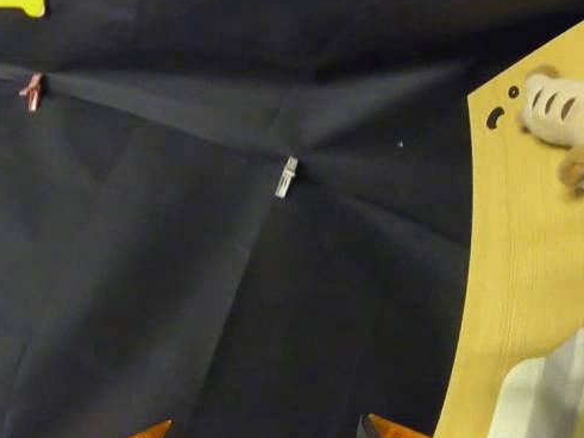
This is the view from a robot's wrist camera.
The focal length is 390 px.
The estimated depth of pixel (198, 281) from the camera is 81 centimeters.
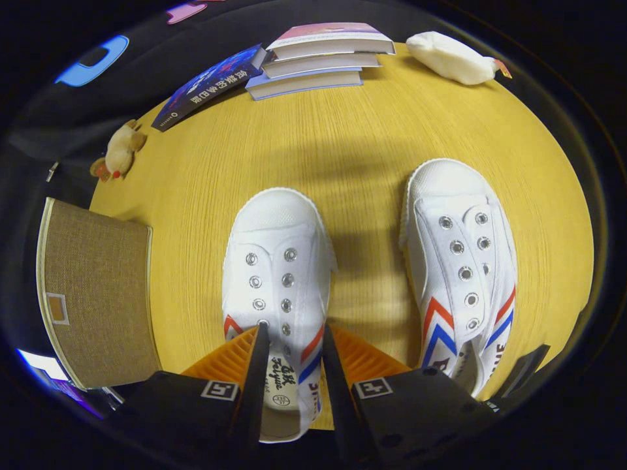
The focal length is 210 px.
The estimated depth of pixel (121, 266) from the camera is 19 centimeters.
